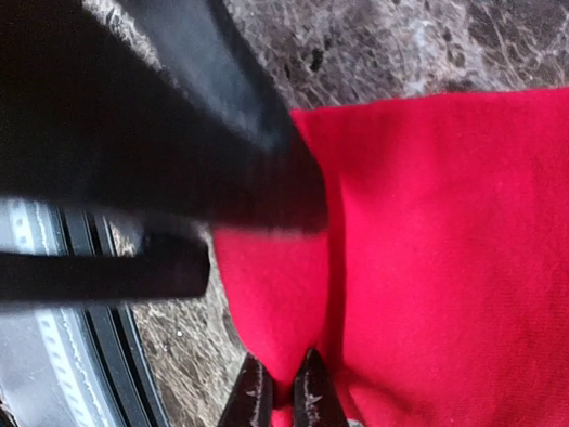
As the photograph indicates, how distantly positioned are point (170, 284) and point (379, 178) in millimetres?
47

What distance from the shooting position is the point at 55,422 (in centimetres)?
24.6

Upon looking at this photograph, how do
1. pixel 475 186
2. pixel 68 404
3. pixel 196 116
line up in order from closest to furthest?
pixel 196 116 → pixel 475 186 → pixel 68 404

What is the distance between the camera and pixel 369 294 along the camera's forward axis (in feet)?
0.246

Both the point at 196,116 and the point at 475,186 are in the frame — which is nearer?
the point at 196,116

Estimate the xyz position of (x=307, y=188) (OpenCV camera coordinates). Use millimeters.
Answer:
(4, -4, 62)

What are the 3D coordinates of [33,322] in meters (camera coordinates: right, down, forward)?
(-0.175, 0.074, 0.210)

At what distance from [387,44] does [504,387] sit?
0.242ft

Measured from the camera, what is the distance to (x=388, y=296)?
0.072 metres

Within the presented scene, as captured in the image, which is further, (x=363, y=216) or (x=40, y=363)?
(x=40, y=363)

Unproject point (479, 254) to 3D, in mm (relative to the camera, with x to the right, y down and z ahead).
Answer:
(35, 7, 61)

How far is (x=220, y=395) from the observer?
0.117m

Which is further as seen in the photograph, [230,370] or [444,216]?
[230,370]

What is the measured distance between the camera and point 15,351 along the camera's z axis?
267 mm

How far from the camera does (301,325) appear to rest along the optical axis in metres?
0.074

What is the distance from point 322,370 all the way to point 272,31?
0.250 ft

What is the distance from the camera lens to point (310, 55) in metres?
0.080

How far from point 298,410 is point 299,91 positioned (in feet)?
0.222

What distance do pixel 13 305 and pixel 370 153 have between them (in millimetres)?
68

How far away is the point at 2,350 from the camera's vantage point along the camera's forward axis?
311 millimetres

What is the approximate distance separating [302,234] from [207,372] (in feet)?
0.270

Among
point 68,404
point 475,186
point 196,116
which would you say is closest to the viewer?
point 196,116

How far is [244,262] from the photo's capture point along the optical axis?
0.239 ft
